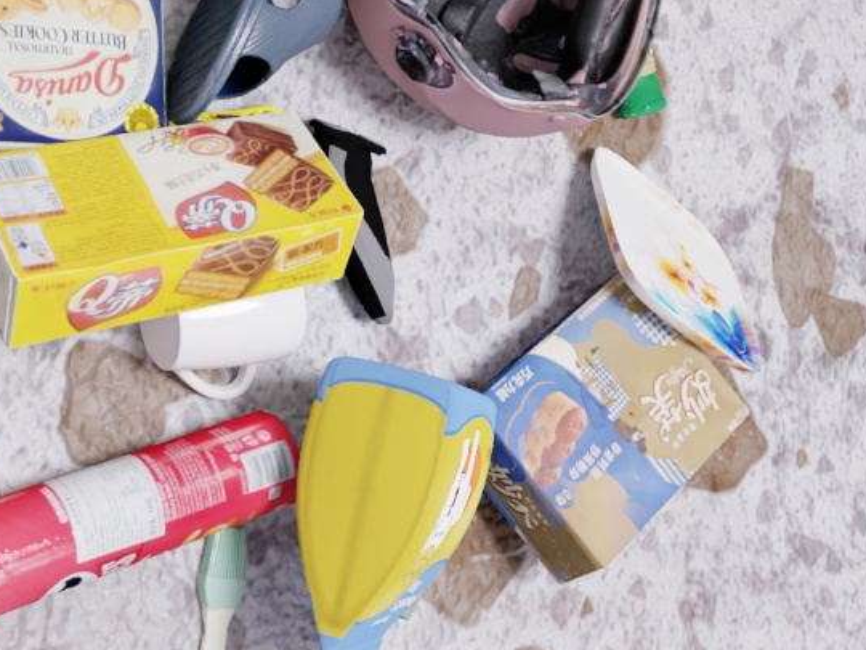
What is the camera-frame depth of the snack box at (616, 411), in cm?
114.4
